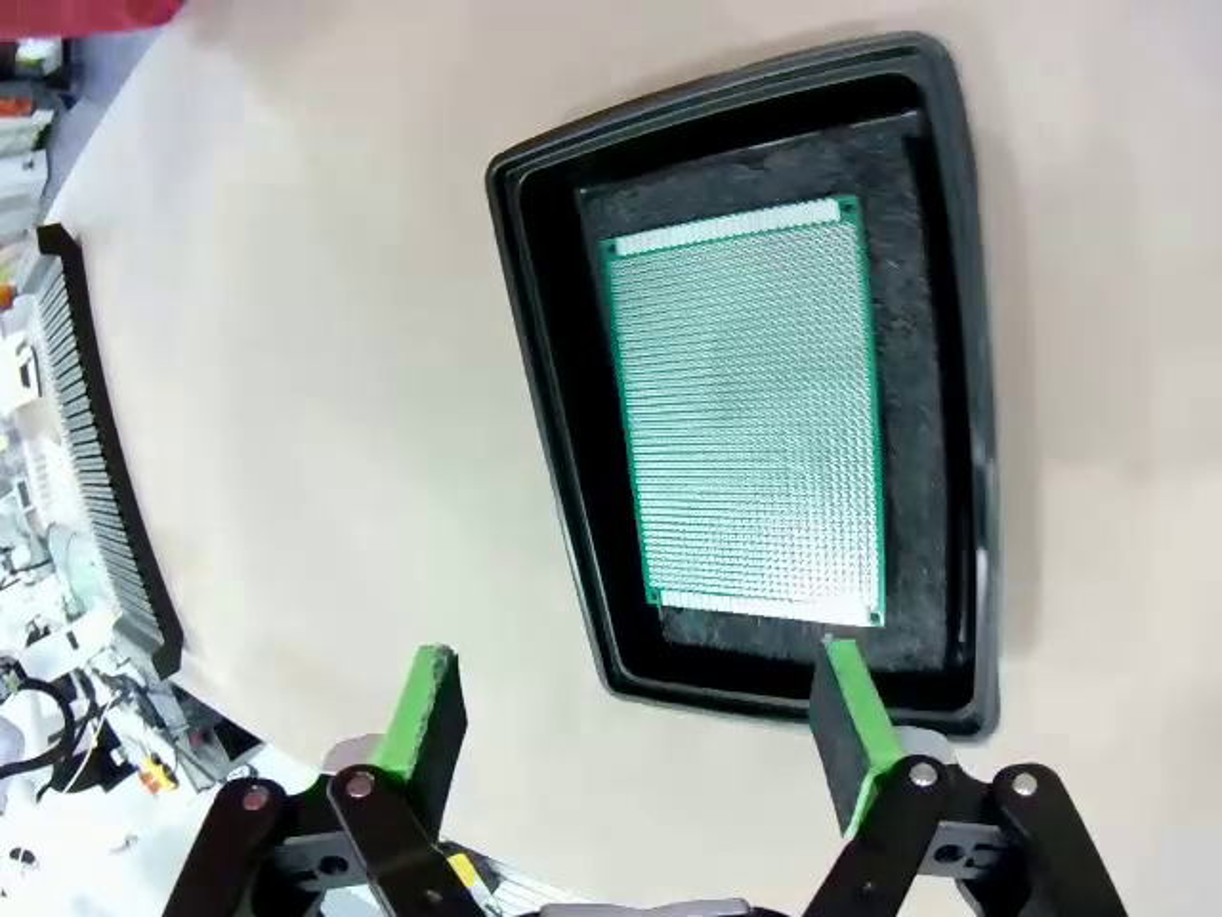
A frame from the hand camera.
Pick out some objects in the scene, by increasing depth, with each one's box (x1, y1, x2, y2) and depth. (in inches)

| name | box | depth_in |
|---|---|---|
| black plastic tray | [487, 34, 999, 736] | 6.9 |
| green perforated circuit board | [601, 197, 884, 627] | 7.5 |
| black ridged plastic strip | [21, 225, 183, 678] | 24.5 |

